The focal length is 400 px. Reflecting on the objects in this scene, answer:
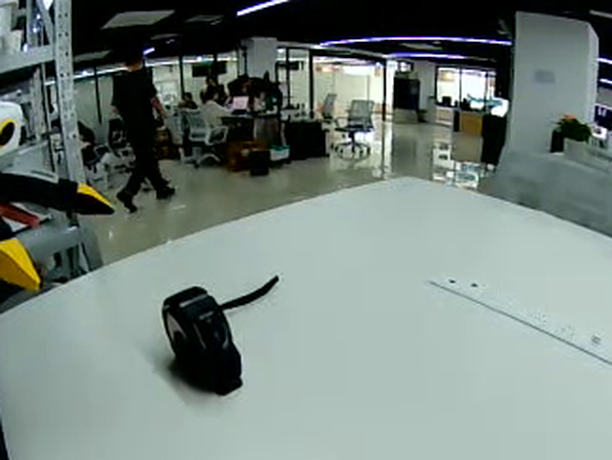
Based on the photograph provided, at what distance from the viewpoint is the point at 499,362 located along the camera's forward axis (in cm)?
38.3

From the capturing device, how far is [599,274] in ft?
1.989

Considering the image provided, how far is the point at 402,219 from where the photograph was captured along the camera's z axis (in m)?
0.834

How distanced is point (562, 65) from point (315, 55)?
3649 millimetres

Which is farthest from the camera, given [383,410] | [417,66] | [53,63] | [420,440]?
[417,66]

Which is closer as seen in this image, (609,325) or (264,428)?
(264,428)

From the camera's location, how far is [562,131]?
3042 mm

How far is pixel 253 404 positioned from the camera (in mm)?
341

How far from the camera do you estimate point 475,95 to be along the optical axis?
5.518 metres

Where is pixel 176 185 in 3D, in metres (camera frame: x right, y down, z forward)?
(-1.503, -0.565, 4.510)

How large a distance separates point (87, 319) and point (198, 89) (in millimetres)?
6339

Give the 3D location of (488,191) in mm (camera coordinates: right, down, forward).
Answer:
(547, -139, 1125)

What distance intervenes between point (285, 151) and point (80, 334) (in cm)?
483.6

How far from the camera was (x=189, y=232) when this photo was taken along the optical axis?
301.4 centimetres

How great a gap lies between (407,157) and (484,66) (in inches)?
83.86

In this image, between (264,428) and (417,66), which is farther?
(417,66)

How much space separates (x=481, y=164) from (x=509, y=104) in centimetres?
97.8

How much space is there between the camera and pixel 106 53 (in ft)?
17.731

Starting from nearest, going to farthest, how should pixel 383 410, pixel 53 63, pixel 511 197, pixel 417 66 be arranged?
pixel 383 410, pixel 53 63, pixel 511 197, pixel 417 66

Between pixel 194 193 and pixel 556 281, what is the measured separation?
3.928 meters

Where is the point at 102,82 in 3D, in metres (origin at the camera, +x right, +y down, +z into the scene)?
(-3.139, -2.521, 5.475)

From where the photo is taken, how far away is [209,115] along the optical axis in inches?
209.07
